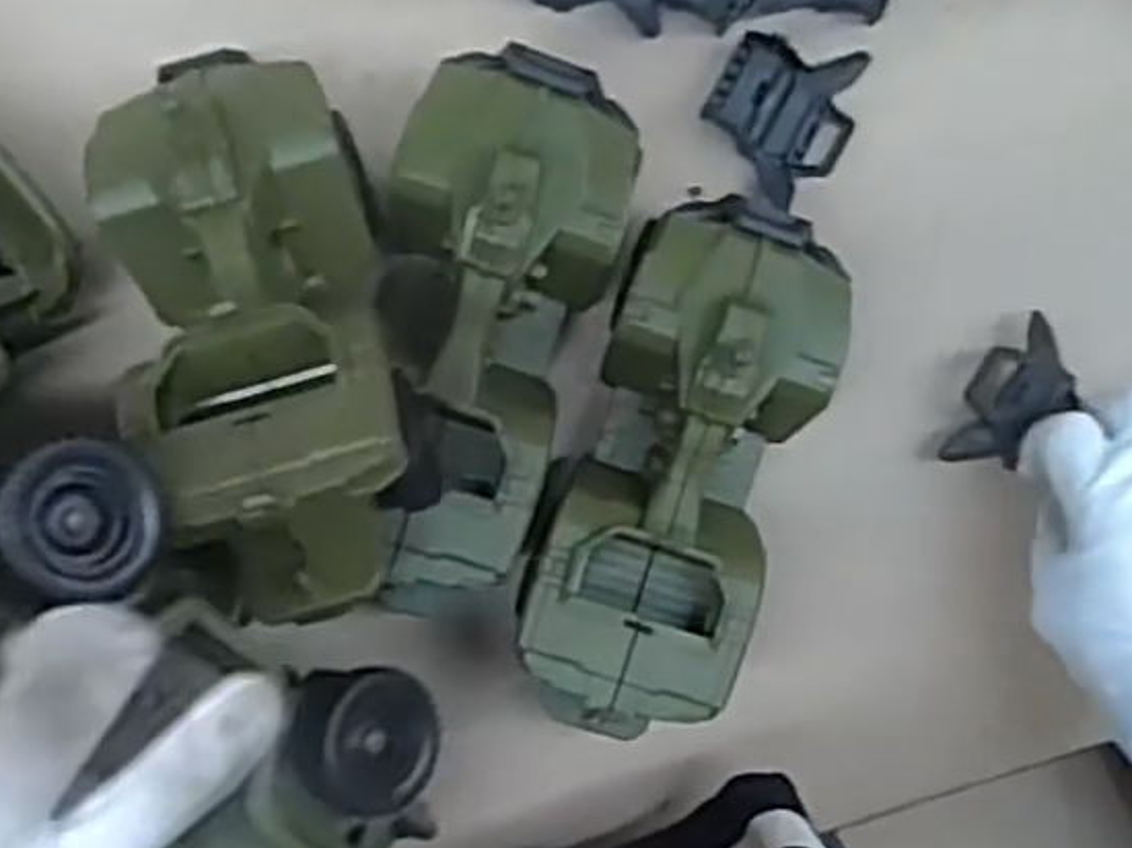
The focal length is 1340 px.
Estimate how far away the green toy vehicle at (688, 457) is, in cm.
49.1
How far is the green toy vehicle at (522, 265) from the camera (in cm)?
47.9
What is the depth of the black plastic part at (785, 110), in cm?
52.4
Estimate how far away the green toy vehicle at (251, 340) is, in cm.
42.6
